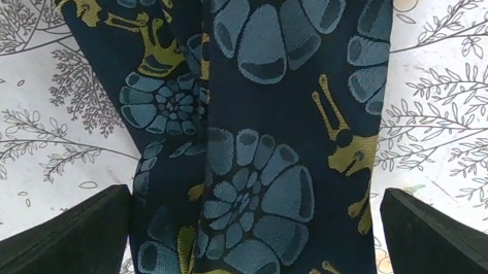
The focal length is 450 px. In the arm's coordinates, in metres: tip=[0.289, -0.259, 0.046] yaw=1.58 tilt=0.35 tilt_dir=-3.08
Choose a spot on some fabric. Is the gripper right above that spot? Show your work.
Fabric: at (260, 267)
Where the gripper would land: (257, 194)
Error right in the image ≈ 0.002 m
Error up in the image ≈ -0.009 m
Image right, in the arm's axes = (cos(yaw), sin(yaw)) = (cos(1.58), sin(1.58)) = (-0.009, 1.000)
Image up, in the arm's axes = (-sin(yaw), cos(yaw)) = (-1.000, -0.009)
Move = error right * image right + error up * image up = 0.002 * (-0.009, 1.000) + (-0.009) * (-1.000, -0.009) = (0.009, 0.002) m
New position = tip + move = (0.289, -0.259) + (0.009, 0.002) = (0.298, -0.257) m
Length of the move = sqrt(0.009^2 + 0.002^2) = 0.009 m
Lined up (within 0.02 m)? 0.009 < 0.02, so yes
